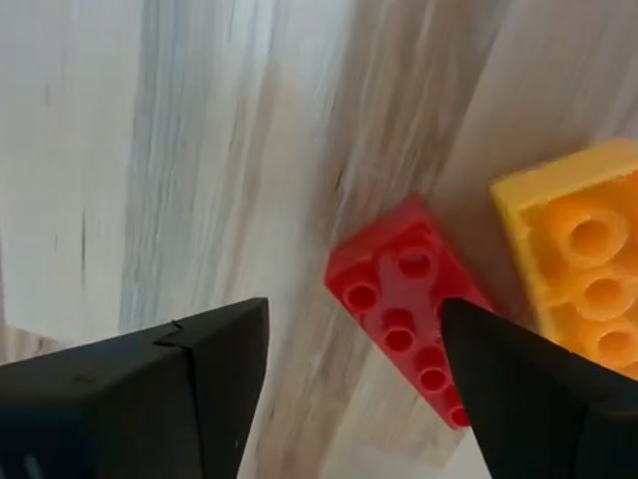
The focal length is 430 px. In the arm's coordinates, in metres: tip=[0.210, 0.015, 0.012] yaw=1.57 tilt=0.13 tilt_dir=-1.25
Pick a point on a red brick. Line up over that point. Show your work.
Red brick: pixel (406, 326)
Going straight down, the gripper lands at: (358, 312)
Error right in the image ≈ 0.013 m
Error up in the image ≈ -0.003 m
Image right, in the arm's axes = (cos(yaw), sin(yaw)) = (cos(1.57), sin(1.57)) = (0.001, 1.000)
Image up, in the arm's axes = (-sin(yaw), cos(yaw)) = (-1.000, 0.001)
Move = error right × image right + error up × image up = 0.013 × (0.001, 1.000) + (-0.003) × (-1.000, 0.001) = (0.003, 0.013) m
Target = tip + move = (0.210, 0.015) + (0.003, 0.013) = (0.213, 0.028) m
Distance to move = √(0.003² + 0.013²) = 0.013 m
Lined up to begin with (within 0.02 m)? 0.013 < 0.02, so yes
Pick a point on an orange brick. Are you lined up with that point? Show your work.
Orange brick: pixel (592, 260)
Going straight down, the gripper lands at: (358, 312)
Error right in the image ≈ 0.052 m
Error up in the image ≈ 0.019 m
Image right, in the arm's axes = (cos(yaw), sin(yaw)) = (cos(1.57), sin(1.57)) = (0.001, 1.000)
Image up, in the arm's axes = (-sin(yaw), cos(yaw)) = (-1.000, 0.001)
Move = error right × image right + error up × image up = 0.052 × (0.001, 1.000) + 0.019 × (-1.000, 0.001) = (-0.019, 0.052) m
Target = tip + move = (0.210, 0.015) + (-0.019, 0.052) = (0.191, 0.067) m
Distance to move = √((-0.019)² + 0.052²) = 0.055 m
Lined up (within 0.02 m)? 0.055 ≥ 0.02, so no
